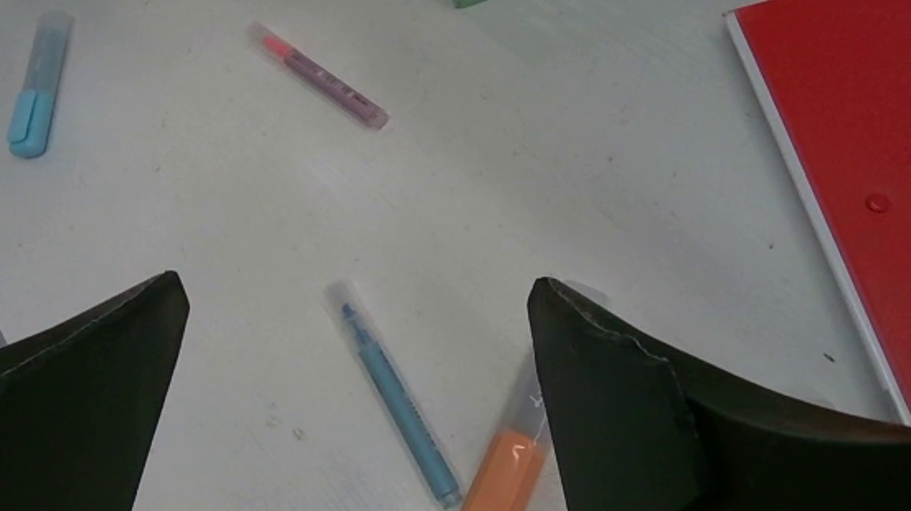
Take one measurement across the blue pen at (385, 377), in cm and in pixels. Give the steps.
Physical size ~ 12.0 cm
Opposite edges: (335, 284), (454, 504)
Size in the image = sqrt((454 - 335)**2 + (504 - 284)**2) = 250 px
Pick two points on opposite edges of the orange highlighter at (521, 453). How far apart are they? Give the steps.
Physical size ~ 2.3 cm
Opposite edges: (492, 441), (543, 463)
Size in the image = sqrt((543 - 492)**2 + (463 - 441)**2) = 56 px
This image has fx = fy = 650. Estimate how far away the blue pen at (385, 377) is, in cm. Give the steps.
Distance = focal length * physical size / size in the image = 650 * 12.0 / 250 = 31.2 cm
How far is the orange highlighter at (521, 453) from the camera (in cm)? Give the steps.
Distance = focal length * physical size / size in the image = 650 * 2.3 / 56 = 26.7 cm
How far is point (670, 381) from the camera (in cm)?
8.8
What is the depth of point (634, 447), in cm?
9.3
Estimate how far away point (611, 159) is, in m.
0.32
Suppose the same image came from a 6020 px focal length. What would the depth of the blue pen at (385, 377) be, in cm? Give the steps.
Distance = focal length * physical size / size in the image = 6020 * 12.0 / 250 = 289.0 cm
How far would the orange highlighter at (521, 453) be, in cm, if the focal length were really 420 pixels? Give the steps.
Distance = focal length * physical size / size in the image = 420 * 2.3 / 56 = 17.2 cm
